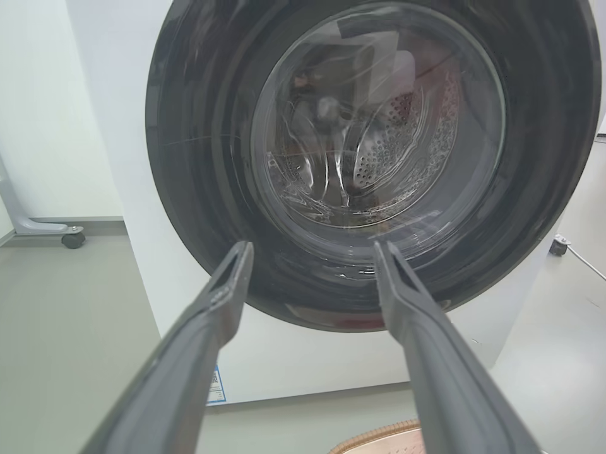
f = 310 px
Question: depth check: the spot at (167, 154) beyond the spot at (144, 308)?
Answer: No.

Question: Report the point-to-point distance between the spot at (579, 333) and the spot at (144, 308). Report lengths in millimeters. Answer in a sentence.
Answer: The spot at (579, 333) and the spot at (144, 308) are 1140 millimeters apart.

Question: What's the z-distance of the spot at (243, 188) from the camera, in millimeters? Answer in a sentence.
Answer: As far as I can tell, the spot at (243, 188) is 370 millimeters from the camera.

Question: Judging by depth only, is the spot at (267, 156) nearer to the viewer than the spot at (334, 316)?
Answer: Yes.

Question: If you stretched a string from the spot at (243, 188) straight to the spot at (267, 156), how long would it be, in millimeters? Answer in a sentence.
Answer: The real-world distance between the spot at (243, 188) and the spot at (267, 156) is approximately 48 millimeters.

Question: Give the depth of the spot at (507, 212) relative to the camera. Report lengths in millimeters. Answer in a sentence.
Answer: In camera coordinates, the spot at (507, 212) has a depth of 390 millimeters.

